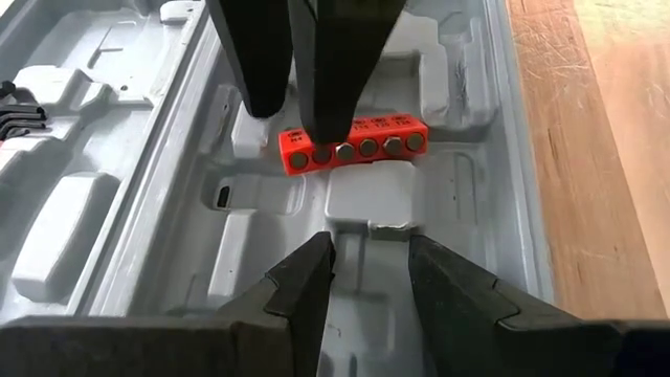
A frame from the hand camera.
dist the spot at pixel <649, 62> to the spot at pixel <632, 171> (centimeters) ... 4.5
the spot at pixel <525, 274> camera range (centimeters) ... 8.4
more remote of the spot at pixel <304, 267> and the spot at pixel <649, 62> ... spot at pixel <649, 62>
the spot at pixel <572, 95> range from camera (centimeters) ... 11.5
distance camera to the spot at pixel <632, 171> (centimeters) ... 10.2
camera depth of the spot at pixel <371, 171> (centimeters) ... 10.7
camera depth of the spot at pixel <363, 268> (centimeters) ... 10.3
